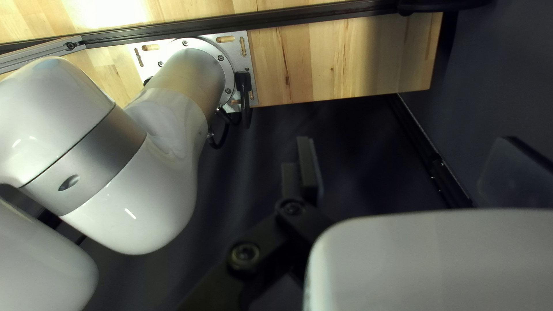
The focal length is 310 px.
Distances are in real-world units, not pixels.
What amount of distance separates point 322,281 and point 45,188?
0.787ft

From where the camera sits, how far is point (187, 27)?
45.4 centimetres

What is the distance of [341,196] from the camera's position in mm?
647

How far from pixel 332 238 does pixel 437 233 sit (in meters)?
0.03

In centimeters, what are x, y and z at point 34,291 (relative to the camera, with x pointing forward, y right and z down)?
(22.1, -17.4, 10.0)

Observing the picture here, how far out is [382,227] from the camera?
7.5 centimetres

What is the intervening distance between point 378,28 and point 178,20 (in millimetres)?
295

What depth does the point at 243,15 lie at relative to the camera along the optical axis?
1.458 ft

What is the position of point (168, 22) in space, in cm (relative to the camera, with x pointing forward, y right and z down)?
(45.5, -15.8, -19.6)

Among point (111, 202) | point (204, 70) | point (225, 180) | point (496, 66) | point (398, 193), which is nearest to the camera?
point (111, 202)

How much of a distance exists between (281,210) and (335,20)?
0.40m

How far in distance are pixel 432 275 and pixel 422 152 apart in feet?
2.25

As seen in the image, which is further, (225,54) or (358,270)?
(225,54)

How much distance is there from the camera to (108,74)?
50.6cm

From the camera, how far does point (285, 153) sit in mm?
774

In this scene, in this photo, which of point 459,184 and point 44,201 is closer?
point 44,201

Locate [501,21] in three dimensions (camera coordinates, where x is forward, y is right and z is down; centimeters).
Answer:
(43.3, 32.3, -18.8)

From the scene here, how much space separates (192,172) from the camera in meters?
0.29

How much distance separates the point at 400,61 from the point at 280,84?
0.631 feet

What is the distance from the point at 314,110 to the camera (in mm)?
899

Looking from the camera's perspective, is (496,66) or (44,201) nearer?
(44,201)

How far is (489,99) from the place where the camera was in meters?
0.47

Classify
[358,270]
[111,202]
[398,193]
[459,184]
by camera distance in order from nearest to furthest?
[358,270]
[111,202]
[459,184]
[398,193]
